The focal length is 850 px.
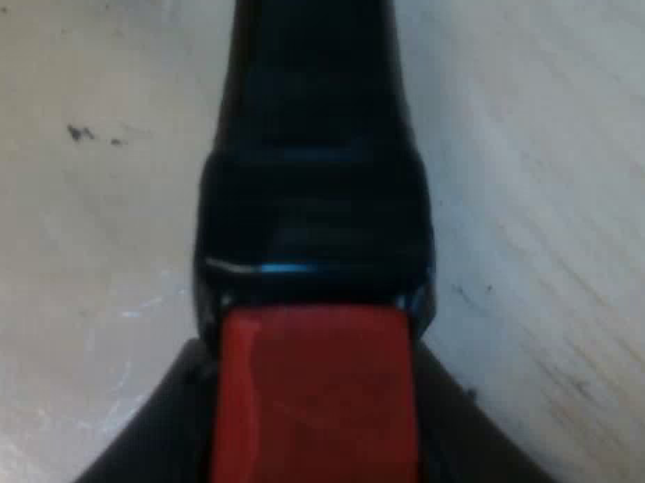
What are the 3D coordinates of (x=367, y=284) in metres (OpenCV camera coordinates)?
(0.005, 0.005, 0.092)

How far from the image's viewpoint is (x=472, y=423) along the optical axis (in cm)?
8.6

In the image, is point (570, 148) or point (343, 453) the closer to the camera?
point (343, 453)

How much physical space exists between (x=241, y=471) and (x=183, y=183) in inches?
2.89

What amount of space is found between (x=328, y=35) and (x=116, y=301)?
59 mm

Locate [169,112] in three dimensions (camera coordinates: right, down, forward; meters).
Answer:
(-0.027, -0.023, 0.150)

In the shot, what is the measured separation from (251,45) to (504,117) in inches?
2.46

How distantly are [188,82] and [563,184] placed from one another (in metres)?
0.07

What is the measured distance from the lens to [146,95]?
0.15m

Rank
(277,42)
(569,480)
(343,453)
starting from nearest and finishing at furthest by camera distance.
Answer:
(343,453), (277,42), (569,480)

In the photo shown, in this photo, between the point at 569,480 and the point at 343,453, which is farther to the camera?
the point at 569,480

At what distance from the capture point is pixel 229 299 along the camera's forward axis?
9.1 cm

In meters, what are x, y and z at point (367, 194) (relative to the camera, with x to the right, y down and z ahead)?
(0.005, -0.005, 0.096)

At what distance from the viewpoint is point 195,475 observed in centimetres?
8.1

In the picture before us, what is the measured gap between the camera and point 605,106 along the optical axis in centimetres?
15.6

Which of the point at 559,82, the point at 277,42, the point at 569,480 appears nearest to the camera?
the point at 277,42

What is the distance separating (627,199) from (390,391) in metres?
0.08

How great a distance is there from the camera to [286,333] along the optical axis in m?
0.09

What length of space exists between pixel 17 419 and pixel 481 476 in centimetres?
8.4

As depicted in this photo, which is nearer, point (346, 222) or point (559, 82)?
point (346, 222)

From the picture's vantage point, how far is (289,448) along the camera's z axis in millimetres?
83

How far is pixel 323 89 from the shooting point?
0.10m

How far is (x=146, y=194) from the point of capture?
0.15 m
